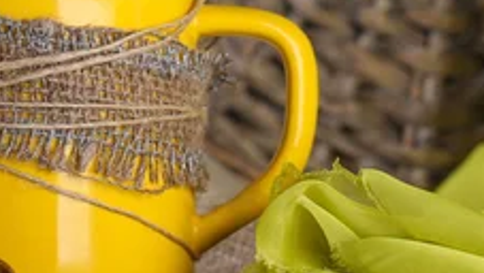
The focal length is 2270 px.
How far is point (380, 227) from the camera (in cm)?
57.2
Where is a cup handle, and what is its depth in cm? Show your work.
Position in the image: (293, 118)
Opposite edges: (252, 220), (278, 15)
Apparent span = √((278 - 252)² + (220 - 15)²) = 207 px
True span ≈ 5.3 cm
Distance = focal length · true span / apparent span = 2270 · 5.3 / 207 = 58.1 cm
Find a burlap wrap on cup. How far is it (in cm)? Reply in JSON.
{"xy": [33, 97], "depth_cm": 55.3}
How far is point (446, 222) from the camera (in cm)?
56.8
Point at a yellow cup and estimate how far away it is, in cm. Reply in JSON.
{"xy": [37, 212], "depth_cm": 55.5}
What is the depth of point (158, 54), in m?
0.564
